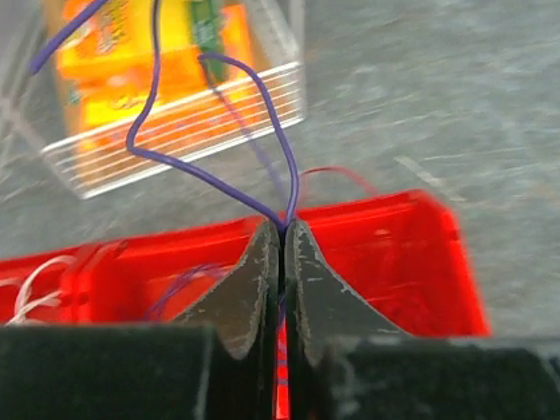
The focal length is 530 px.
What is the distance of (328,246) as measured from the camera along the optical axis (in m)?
0.391

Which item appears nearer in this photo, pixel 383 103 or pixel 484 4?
pixel 383 103

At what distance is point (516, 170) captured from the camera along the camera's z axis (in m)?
0.423

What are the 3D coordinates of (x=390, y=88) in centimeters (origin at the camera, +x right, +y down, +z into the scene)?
(9.9, -10.9, 46.3)

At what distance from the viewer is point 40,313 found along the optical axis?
0.391 m

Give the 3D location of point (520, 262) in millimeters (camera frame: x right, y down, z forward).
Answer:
(181, 40, 394)

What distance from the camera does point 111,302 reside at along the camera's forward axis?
1.168ft

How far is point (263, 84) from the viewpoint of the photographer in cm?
40.1

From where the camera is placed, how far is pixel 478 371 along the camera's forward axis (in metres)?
0.033

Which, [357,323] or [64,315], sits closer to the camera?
[357,323]

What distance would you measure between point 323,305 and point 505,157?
0.388 metres

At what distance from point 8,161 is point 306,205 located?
268 mm

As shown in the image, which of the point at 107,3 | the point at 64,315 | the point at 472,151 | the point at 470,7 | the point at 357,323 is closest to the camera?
the point at 357,323

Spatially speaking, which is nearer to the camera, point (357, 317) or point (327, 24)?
point (357, 317)

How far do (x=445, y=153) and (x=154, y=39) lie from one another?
24.9cm

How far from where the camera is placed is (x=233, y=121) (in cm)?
42.6

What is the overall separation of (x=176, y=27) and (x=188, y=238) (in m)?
0.156

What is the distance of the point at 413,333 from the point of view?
7.5 centimetres

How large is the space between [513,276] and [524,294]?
0.015m

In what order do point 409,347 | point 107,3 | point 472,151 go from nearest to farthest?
1. point 409,347
2. point 107,3
3. point 472,151

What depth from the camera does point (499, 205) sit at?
0.413 meters

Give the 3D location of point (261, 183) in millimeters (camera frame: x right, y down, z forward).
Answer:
(-15, -22, 438)

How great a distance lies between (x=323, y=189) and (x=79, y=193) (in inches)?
8.02
